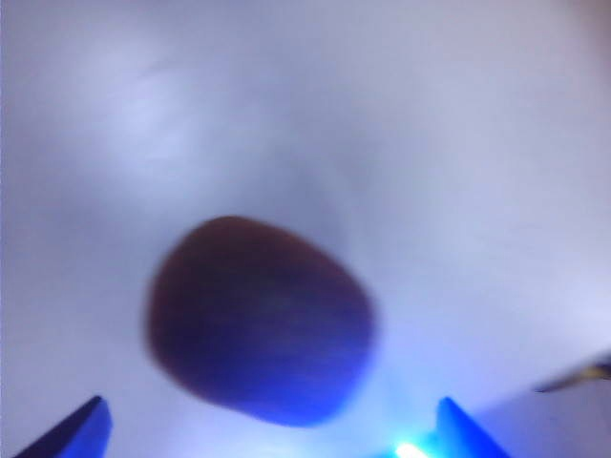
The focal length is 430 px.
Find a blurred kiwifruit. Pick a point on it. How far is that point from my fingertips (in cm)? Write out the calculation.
Where the fingertips would meet: pixel (271, 403), depth ≈ 9.5 cm
Blurred kiwifruit: pixel (260, 320), depth ≈ 16.6 cm
Ahead = object depth - fingertip depth = 16.6 - 9.5 = 7.1 cm
Right of the fingertips ≈ -1.1 cm
Down from the fingertips ≈ -0.3 cm
Total distance = √(ahead² + right² + down²) = √(7.1² + (-1.1)² + (-0.3)²) = 7.2 cm
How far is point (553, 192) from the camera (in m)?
0.191
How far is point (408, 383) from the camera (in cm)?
17.7
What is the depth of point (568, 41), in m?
0.196
